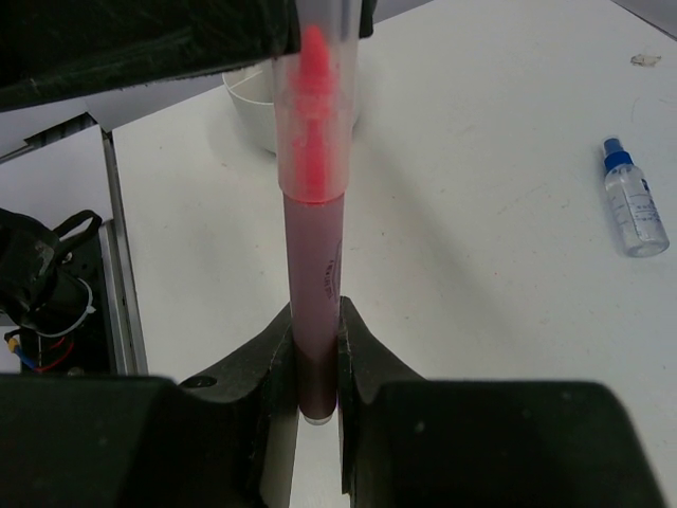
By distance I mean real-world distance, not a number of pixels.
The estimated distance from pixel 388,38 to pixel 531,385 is 25.6 in.
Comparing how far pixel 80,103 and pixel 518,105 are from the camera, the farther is pixel 80,103.
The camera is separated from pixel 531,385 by 1.4 in.
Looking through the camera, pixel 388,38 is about 23.3 in away.
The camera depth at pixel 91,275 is 17.9 in.
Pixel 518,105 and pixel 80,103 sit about 23.5 in from each other.
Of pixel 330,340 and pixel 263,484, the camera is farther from pixel 330,340.
